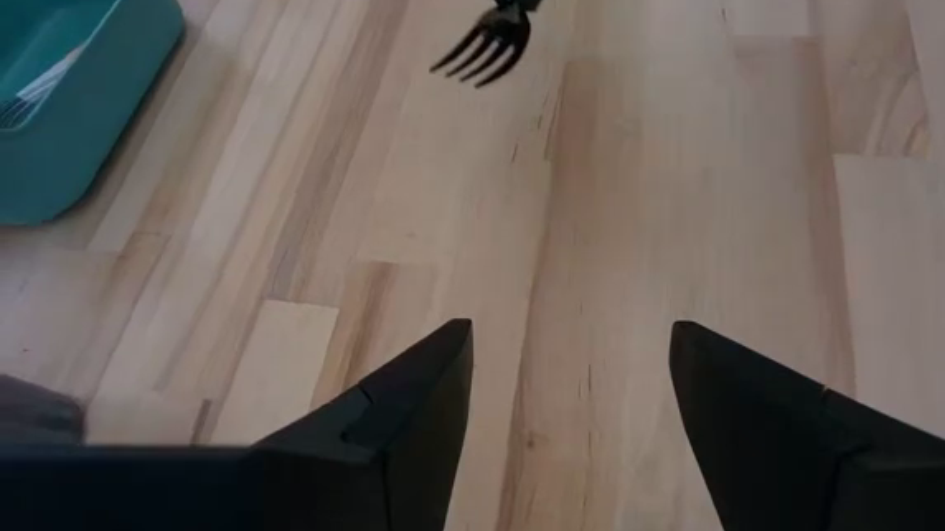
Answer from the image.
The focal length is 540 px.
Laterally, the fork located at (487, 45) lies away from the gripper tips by 2.7 centimeters to the left.
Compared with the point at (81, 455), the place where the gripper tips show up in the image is higher.
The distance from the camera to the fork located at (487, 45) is 20.5 centimeters.
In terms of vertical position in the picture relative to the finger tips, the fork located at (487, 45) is further up.
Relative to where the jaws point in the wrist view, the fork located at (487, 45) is 6.2 centimeters up.
